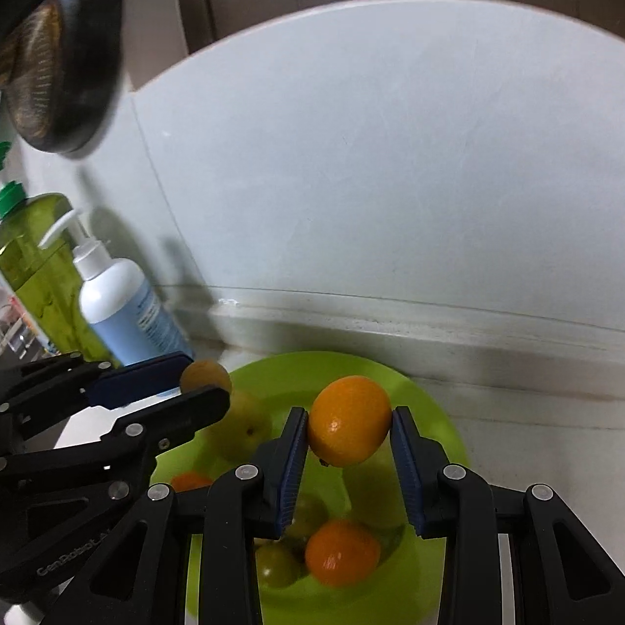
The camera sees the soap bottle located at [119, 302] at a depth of 6.5 in.
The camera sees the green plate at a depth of 4.6 in.
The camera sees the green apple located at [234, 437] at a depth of 6.6 in.
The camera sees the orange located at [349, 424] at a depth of 4.2 in.
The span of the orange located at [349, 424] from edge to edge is 1.2 in.
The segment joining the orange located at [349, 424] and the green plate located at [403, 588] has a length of 4.3 in.
